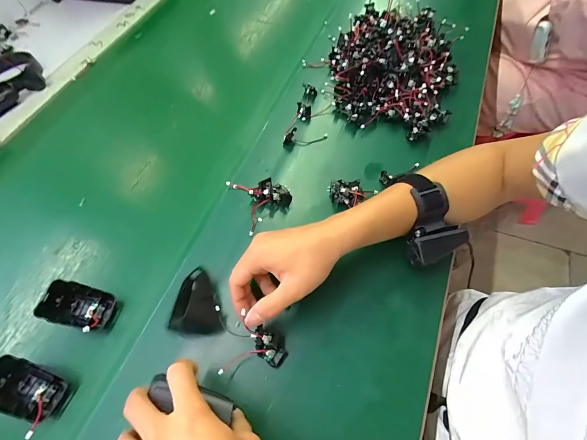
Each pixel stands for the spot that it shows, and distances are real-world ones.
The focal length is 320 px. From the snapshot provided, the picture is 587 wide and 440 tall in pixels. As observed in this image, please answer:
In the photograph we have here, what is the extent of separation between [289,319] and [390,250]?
13.5 centimetres

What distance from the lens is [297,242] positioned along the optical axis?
30.4cm

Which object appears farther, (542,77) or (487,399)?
(542,77)

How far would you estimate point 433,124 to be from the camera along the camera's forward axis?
0.47 metres

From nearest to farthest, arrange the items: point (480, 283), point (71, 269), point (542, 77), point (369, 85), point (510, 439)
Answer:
1. point (510, 439)
2. point (71, 269)
3. point (369, 85)
4. point (542, 77)
5. point (480, 283)

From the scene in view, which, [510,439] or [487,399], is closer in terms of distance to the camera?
[510,439]

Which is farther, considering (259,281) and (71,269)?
(71,269)

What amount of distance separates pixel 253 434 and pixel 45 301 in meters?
0.26

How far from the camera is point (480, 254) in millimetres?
1156

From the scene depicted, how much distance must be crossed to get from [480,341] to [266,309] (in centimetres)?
26.3

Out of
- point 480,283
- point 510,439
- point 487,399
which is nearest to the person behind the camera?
point 510,439

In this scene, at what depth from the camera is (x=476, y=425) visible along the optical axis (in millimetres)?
323

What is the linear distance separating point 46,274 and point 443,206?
47.8 cm

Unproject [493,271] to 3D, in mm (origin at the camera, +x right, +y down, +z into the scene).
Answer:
(725, 188, 1147)

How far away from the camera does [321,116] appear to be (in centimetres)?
49.8

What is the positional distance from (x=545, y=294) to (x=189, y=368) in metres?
0.41

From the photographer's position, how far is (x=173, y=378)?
25.2 centimetres

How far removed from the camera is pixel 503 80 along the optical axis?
0.71 meters

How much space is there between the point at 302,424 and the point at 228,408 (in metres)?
0.10

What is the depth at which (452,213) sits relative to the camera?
0.37 metres

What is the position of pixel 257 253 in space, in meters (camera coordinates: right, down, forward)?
(-0.034, 0.032, 0.305)

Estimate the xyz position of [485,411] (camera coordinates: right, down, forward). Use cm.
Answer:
(19.5, 19.5, 32.3)

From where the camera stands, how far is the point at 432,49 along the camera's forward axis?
1.618ft
